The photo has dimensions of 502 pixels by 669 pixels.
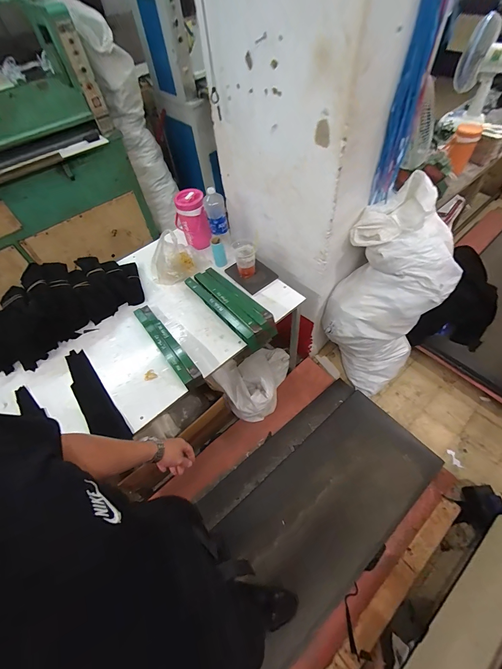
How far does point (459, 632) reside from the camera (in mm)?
1006

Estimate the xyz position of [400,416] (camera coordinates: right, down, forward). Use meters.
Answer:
(0.825, 0.454, 1.626)

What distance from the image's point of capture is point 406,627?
3.865 feet

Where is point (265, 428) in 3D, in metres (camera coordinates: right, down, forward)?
(0.080, 0.502, 1.574)

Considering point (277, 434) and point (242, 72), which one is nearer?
point (242, 72)

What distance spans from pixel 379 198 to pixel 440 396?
3.820ft

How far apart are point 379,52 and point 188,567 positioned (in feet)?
4.129

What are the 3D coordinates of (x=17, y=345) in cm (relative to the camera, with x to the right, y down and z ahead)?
(-89.4, 4.3, 113.4)

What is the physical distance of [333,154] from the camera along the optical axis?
2.947ft

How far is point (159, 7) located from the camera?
56.21 inches

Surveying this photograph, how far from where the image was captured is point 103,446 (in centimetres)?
53.1

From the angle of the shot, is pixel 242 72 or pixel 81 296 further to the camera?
pixel 81 296

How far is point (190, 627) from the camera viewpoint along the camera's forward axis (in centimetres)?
53.4

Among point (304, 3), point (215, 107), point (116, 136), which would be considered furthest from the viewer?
point (116, 136)

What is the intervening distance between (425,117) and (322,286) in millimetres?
777

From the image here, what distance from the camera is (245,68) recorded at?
35.81 inches

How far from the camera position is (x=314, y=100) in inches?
33.02

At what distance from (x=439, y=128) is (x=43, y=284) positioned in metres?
2.317

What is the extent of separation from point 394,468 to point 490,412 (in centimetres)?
76.9

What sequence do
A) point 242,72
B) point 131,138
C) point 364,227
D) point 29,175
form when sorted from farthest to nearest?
point 131,138, point 29,175, point 364,227, point 242,72

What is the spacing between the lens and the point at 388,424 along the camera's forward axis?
4.800 ft

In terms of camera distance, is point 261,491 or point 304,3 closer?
point 304,3

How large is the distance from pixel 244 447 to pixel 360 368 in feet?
2.579
